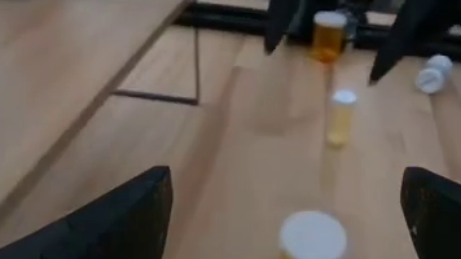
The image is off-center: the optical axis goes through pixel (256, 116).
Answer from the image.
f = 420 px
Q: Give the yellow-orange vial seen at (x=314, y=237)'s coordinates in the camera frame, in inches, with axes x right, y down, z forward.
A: (1.6, 3.2, 11.2)
